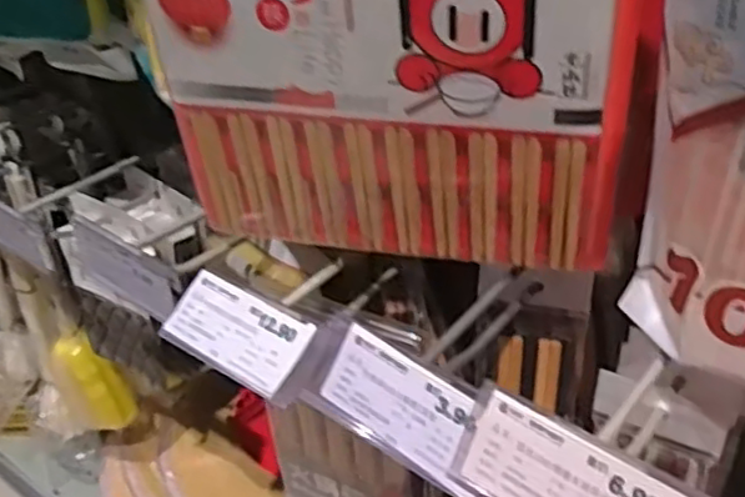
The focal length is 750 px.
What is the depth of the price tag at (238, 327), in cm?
39.0
